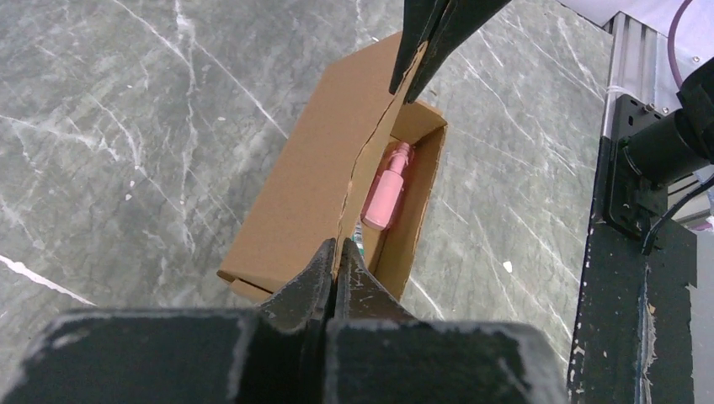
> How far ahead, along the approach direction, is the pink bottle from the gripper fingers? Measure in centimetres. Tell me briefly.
That'd be 11.4 cm.
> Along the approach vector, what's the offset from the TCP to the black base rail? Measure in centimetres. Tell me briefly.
6.9 cm or so.
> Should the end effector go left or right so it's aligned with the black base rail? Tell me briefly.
From what I can see, right.
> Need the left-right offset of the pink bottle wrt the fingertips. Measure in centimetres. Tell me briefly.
Close to 2.9 cm to the right.
